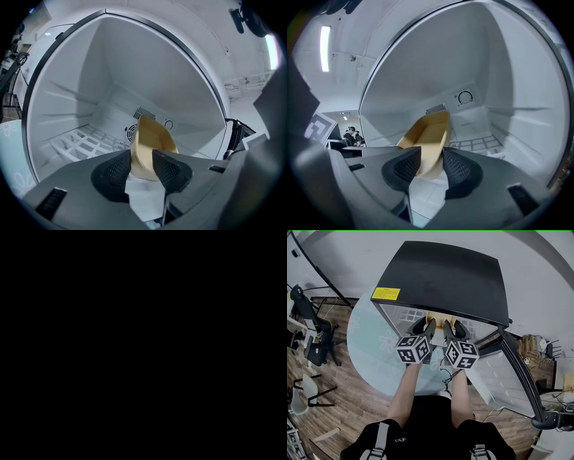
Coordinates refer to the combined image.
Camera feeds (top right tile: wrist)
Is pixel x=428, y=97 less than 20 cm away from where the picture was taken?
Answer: no
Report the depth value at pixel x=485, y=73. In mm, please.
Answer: Pixel x=485, y=73 sits about 99 mm away.
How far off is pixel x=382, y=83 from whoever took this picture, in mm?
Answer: Roughly 100 mm.
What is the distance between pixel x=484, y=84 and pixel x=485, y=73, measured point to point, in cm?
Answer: They're about 3.2 cm apart.
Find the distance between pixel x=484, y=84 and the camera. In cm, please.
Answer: 12.5 cm or so.
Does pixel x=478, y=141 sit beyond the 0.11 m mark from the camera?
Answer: yes
